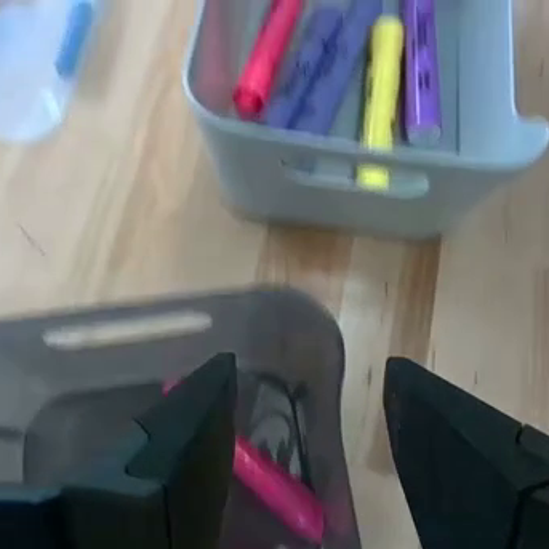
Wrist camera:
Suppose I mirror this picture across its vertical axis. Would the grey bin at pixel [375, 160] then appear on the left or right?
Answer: left
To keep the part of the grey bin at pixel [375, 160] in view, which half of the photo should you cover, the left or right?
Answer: left
